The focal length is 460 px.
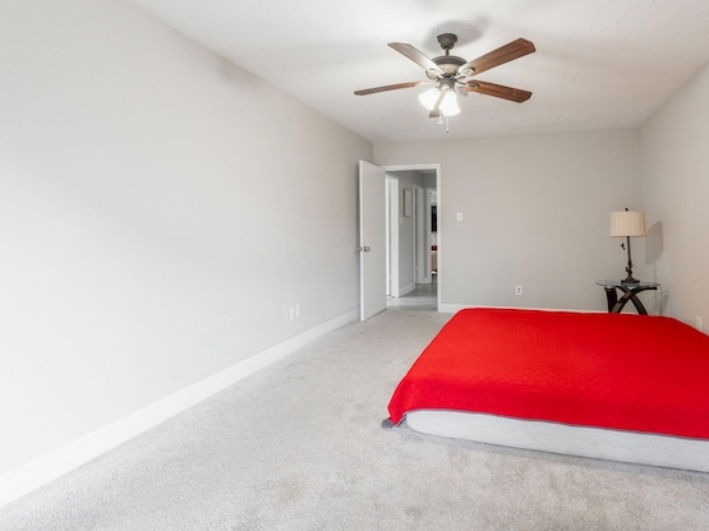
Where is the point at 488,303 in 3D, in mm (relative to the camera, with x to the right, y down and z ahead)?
(1665, 468, 5718)

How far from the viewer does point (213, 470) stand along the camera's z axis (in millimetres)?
1965

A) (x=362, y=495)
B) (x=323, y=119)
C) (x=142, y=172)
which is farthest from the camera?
(x=323, y=119)

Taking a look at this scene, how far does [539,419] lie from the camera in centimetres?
208

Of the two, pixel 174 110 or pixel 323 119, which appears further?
pixel 323 119

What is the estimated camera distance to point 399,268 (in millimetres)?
7339

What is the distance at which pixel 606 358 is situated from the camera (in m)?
2.48

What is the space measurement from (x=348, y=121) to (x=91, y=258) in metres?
3.35

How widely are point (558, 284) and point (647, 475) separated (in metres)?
3.80

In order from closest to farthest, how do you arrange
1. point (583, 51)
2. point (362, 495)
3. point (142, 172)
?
1. point (362, 495)
2. point (142, 172)
3. point (583, 51)

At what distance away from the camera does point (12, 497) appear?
175 cm

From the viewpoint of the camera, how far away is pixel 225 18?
8.17ft

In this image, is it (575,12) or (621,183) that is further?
(621,183)

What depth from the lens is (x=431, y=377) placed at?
2.26 meters

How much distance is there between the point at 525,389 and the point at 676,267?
2.71 metres

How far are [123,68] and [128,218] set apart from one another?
0.75 m

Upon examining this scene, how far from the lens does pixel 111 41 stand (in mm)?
2181

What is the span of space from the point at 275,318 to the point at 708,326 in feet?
10.4

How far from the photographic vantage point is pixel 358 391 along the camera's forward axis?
2.94 meters

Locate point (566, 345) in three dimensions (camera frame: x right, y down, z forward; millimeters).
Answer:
(1258, 474, 2741)

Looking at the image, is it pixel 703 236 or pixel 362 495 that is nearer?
pixel 362 495

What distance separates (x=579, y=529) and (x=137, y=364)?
2.08m

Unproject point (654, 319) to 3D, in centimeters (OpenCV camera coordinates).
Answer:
(227, 41, 350)
